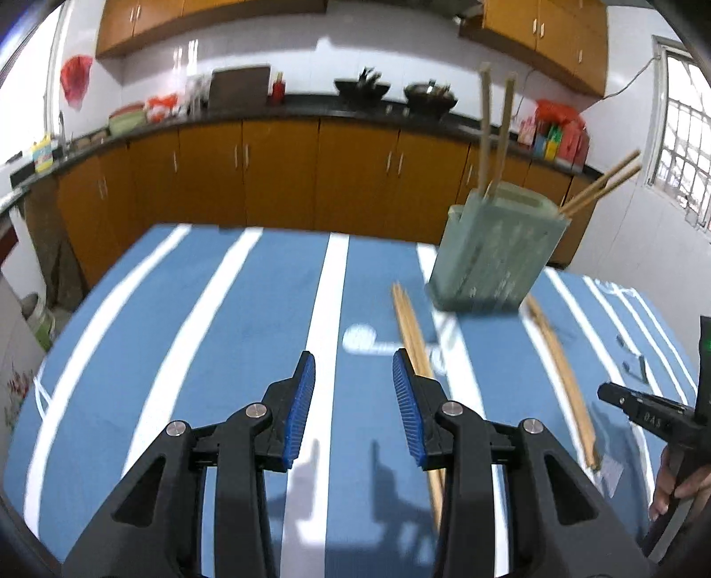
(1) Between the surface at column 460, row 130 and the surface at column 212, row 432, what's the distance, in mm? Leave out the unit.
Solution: 1550
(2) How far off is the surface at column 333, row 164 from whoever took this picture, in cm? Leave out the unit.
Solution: 125.7
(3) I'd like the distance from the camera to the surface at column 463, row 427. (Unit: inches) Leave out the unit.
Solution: 2.6
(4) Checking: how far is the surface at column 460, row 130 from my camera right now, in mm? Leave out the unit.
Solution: 1193
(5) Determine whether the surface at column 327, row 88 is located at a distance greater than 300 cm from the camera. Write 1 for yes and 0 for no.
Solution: 0
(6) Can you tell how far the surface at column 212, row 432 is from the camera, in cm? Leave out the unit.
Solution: 7.0
